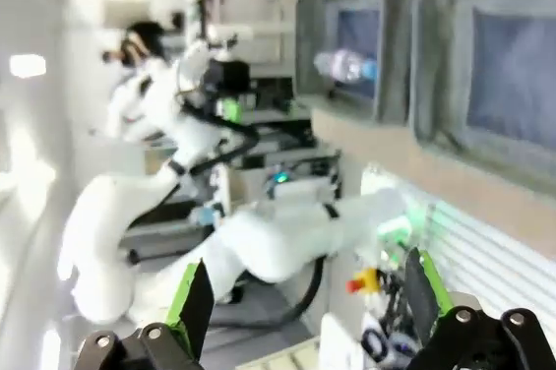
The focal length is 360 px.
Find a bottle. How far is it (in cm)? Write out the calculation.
Pixel: (347, 66)
Edge pixels: (345, 49), (345, 83)
Size in pixels = 83 - 49 = 34 px
Real size ≈ 6.3 cm
Distance from the camera = focal length * real size / size in pixels = 360 * 6.3 / 34 = 66.7 cm
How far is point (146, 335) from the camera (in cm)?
9.4
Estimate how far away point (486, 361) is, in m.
0.086
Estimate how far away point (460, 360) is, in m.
0.080
